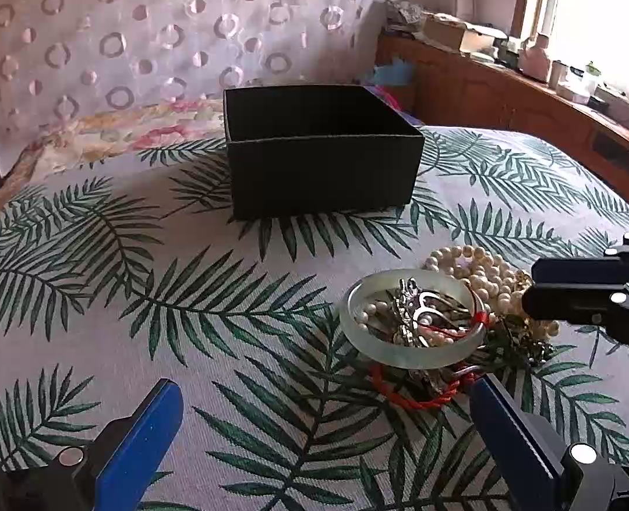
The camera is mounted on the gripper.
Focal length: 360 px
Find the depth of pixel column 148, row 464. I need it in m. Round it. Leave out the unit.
0.08

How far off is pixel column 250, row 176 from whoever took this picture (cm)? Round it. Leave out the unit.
21

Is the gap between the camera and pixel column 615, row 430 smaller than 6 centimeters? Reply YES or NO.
NO

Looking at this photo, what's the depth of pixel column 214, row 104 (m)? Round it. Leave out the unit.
1.28

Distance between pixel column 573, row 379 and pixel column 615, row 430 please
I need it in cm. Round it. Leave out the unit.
4

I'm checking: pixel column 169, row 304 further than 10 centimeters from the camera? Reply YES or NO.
YES

